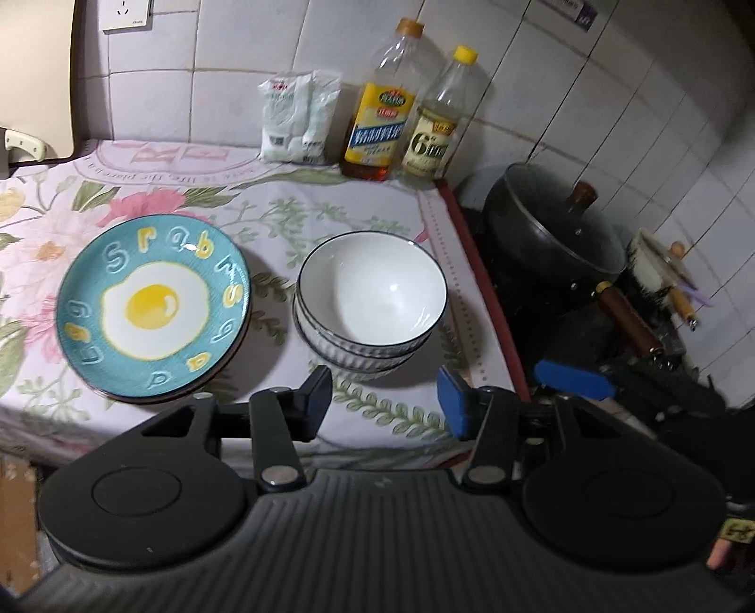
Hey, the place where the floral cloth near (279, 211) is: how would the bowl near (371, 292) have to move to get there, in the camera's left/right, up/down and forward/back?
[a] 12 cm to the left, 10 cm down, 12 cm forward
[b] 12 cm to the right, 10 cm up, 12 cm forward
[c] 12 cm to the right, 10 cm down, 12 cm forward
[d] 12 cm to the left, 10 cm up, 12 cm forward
d

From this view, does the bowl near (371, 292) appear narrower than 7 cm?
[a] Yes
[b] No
b

